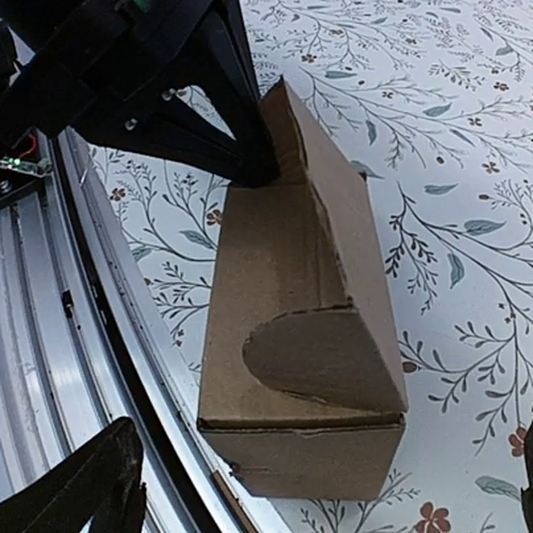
### Distance the end effector must still advance to draw even with the cardboard near 304,407?
Approximately 2.6cm

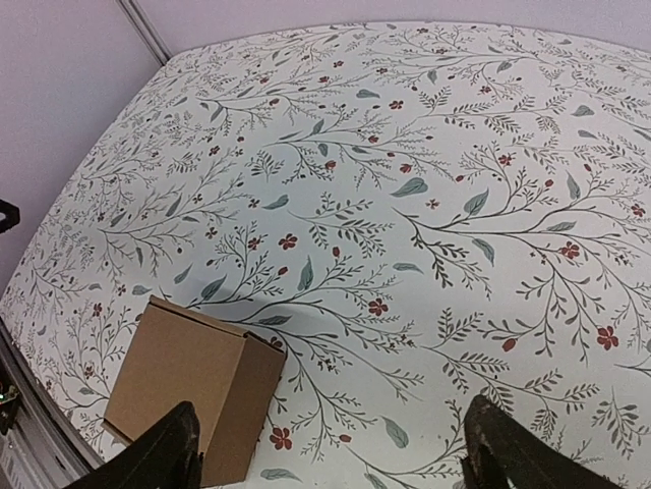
### Distance the end effector must still advance to draw even with the box near 186,356?
Approximately 9.9cm

